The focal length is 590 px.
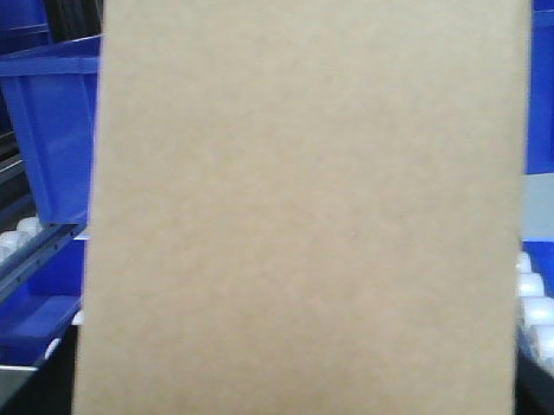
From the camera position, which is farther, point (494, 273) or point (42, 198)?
point (42, 198)

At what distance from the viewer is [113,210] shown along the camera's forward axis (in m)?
0.08

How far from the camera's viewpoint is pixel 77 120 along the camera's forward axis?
57.7cm

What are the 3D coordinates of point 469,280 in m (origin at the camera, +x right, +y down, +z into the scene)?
(0.025, 0.010, 0.079)

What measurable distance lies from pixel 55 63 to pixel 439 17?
21.15 inches

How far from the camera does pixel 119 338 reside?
80 mm

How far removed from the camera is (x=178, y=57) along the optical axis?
78mm

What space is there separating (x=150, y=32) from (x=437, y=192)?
4.4 cm

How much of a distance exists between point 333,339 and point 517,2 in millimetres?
50

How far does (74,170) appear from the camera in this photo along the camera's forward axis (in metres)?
0.60

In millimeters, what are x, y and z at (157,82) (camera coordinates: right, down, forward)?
(-16, -17, 79)

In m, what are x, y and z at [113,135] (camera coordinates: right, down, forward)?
(-0.022, -0.010, 0.080)

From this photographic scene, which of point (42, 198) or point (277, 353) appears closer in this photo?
point (277, 353)

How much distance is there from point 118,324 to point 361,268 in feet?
0.11

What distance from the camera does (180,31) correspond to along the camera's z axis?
3.10 inches

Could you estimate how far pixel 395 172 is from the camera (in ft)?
0.25

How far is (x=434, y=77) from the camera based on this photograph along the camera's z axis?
7.7 centimetres

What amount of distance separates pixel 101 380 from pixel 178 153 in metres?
0.03

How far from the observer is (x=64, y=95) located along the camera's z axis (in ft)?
1.87
